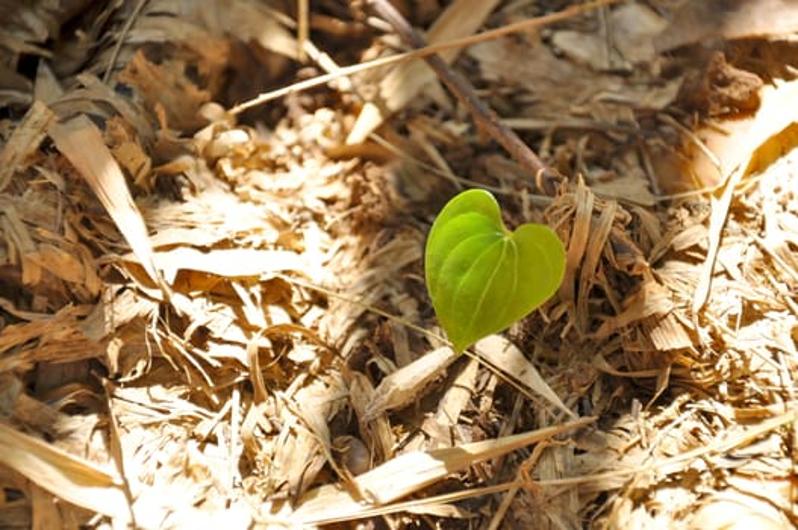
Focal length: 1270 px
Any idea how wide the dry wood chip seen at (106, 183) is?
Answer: 1.0 centimetres
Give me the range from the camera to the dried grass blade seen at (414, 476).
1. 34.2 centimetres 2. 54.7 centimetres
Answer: 1
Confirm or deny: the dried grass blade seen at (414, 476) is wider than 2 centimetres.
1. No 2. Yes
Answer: 1
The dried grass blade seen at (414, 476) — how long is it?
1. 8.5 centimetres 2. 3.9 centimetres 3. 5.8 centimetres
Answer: 1
